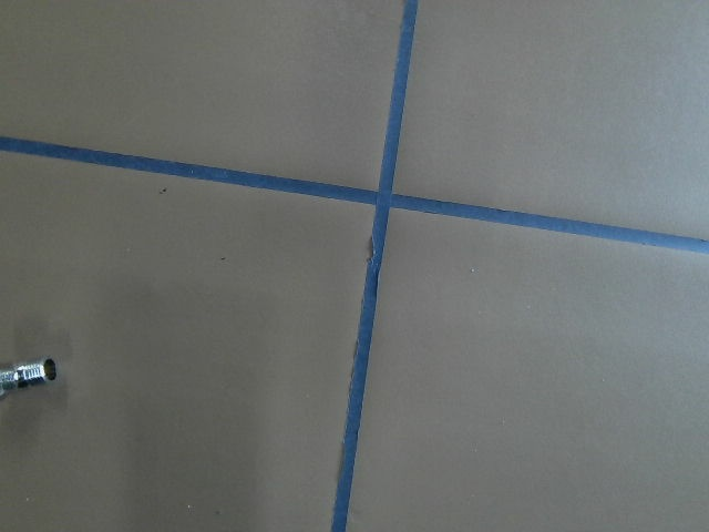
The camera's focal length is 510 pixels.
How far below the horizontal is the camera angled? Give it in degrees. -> 86
